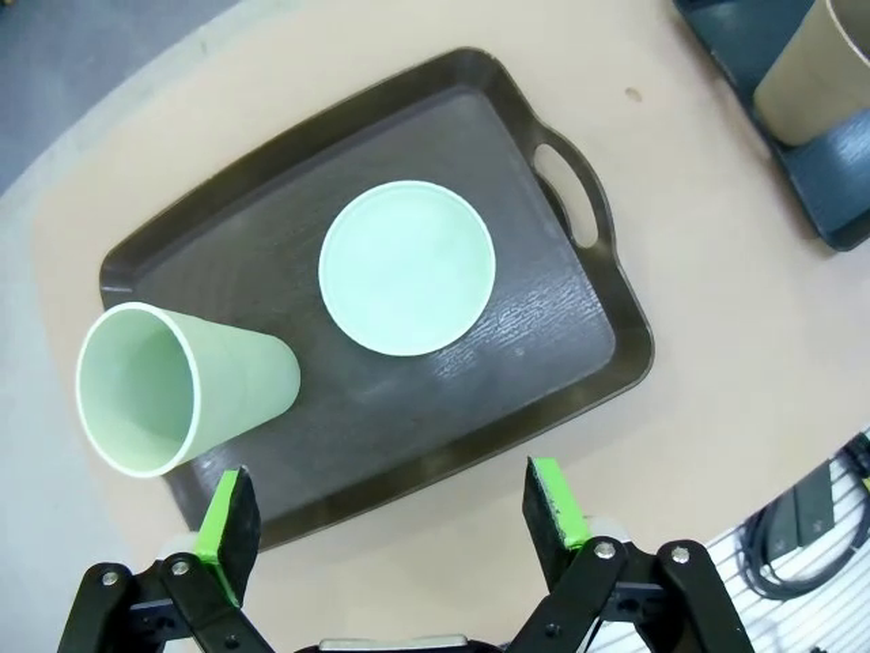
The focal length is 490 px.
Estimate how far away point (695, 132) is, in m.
0.35
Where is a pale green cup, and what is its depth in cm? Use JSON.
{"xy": [170, 384], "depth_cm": 29.3}
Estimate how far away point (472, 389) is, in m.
0.36
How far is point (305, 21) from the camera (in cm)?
39.0
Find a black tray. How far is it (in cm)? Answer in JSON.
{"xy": [378, 427], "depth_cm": 36.6}
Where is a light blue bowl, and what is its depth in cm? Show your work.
Position in the image: (405, 255)
Edges: (320, 268), (494, 268)
Apparent size = 494 − 320 = 174 px
True size ≈ 11.4 cm
Distance from the camera = focal length × true size ÷ apparent size = 490 × 11.4 ÷ 174 = 32.1 cm
